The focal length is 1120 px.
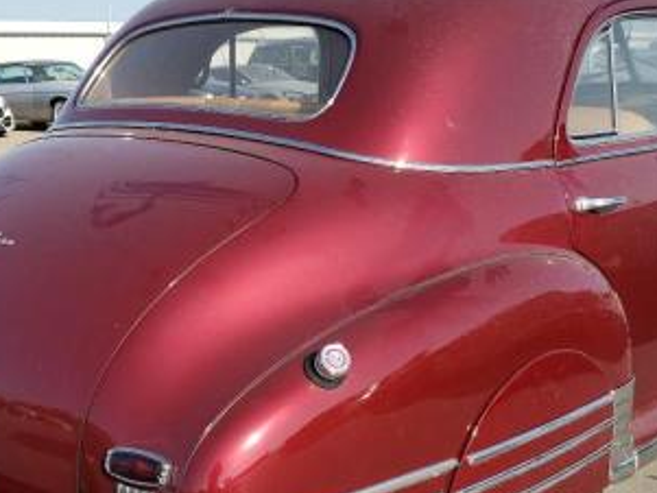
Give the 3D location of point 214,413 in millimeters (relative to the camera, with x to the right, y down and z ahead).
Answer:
(-236, 347, 2316)

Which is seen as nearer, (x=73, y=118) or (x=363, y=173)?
(x=363, y=173)

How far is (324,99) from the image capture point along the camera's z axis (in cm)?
309

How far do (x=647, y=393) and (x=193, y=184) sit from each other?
1.64 metres

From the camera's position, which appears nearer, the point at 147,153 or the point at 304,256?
the point at 304,256

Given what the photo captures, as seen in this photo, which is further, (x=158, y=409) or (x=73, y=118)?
(x=73, y=118)

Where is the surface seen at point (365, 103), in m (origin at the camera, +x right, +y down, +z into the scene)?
(0.10, -0.38, 2.99)

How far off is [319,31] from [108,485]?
4.90 feet

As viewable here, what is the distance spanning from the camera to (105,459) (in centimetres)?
239

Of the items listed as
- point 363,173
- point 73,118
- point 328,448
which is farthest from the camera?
point 73,118

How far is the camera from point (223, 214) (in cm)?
270

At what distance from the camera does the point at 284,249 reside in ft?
8.48

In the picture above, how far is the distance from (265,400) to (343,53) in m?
1.22

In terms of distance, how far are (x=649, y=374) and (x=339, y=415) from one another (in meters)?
1.54

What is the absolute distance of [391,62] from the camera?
304cm

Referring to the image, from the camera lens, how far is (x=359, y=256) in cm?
262

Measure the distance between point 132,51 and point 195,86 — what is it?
0.36m

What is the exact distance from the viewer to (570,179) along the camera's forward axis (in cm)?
315

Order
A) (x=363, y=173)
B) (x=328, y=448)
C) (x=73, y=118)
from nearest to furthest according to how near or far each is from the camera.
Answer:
(x=328, y=448) → (x=363, y=173) → (x=73, y=118)

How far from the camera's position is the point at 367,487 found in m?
2.40

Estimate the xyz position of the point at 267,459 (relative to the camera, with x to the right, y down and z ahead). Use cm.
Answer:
(-12, 43, 226)

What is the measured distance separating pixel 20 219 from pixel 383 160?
37.6 inches

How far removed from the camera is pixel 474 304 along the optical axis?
8.61ft
